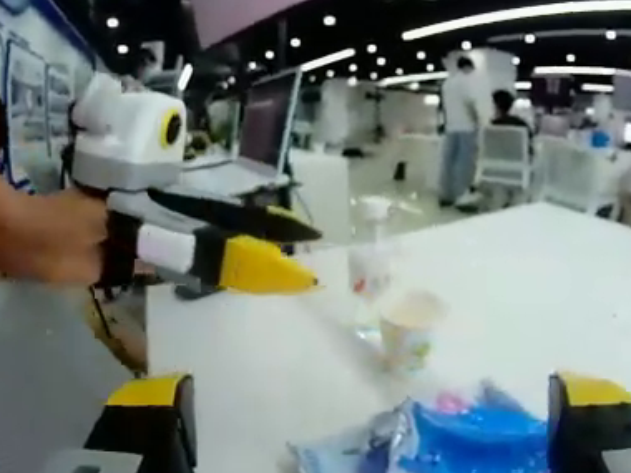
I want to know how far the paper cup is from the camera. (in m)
The camera is 0.332 metres from the paper cup.

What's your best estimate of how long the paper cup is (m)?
About 0.091 metres.

